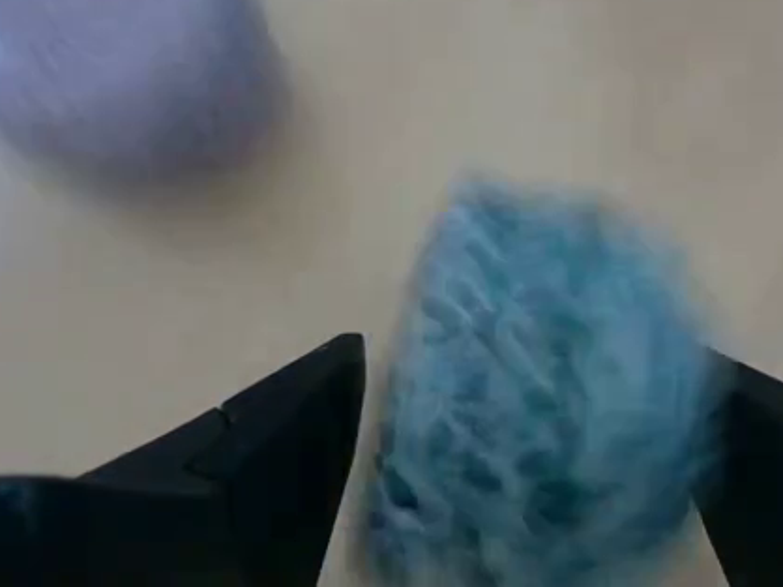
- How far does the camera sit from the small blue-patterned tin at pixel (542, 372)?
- Maybe 9 centimetres.
